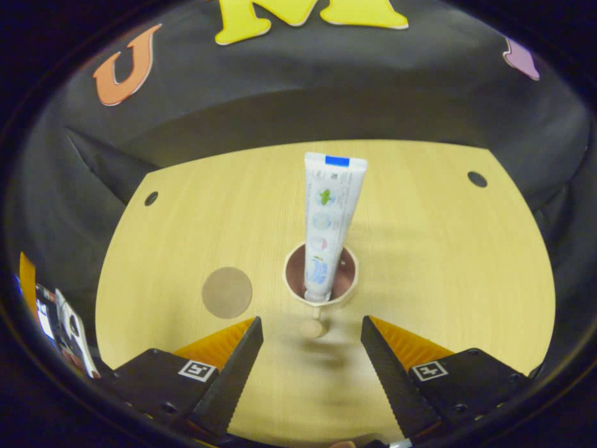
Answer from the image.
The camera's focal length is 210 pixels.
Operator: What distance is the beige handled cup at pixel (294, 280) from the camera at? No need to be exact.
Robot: 21 centimeters.
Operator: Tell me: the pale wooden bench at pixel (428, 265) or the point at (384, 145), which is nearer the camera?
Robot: The pale wooden bench at pixel (428, 265).
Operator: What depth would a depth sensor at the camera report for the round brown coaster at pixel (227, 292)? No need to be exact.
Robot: 30 centimeters.
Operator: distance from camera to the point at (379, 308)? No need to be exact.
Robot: 25 centimeters.
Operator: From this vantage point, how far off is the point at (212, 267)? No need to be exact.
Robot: 33 centimeters.
